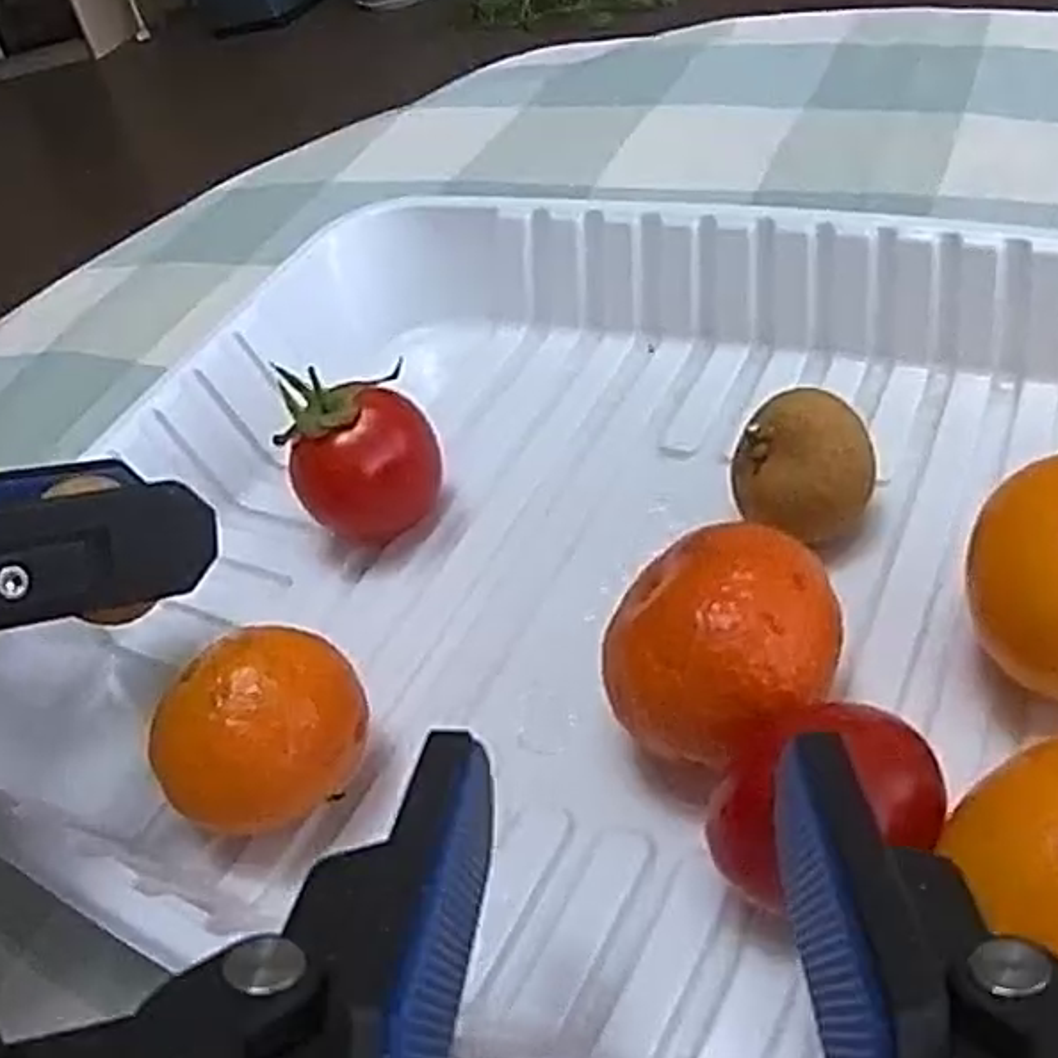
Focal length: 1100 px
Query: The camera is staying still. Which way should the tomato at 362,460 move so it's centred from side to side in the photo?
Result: Right.
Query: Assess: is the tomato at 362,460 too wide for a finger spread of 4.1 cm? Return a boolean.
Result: False
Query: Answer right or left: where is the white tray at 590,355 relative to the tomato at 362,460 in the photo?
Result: Right.
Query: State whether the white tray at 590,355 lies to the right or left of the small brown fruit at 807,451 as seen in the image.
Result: Left.
